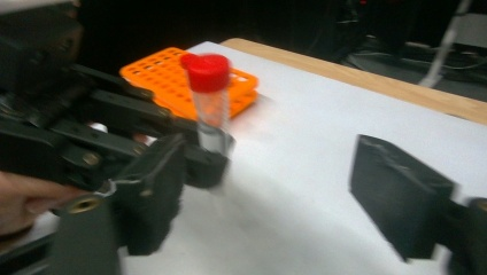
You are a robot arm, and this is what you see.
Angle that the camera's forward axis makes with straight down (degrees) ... 49
